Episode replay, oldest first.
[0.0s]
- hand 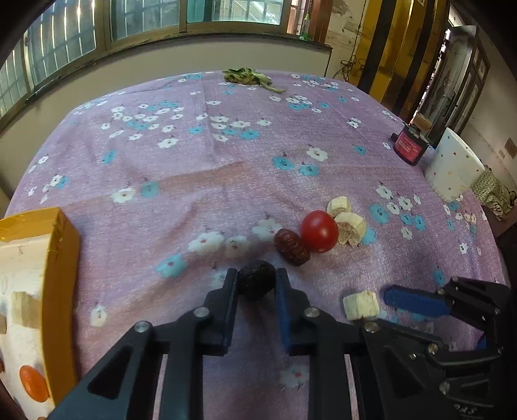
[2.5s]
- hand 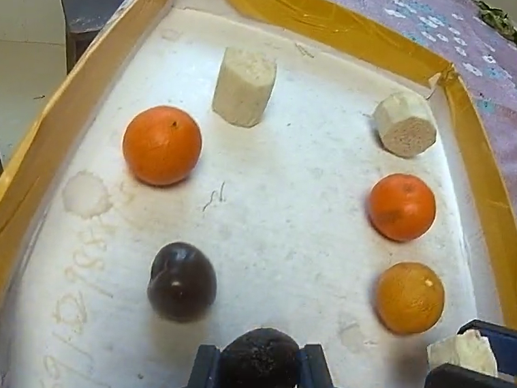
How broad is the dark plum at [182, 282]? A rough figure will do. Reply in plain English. That'd be about 25mm.
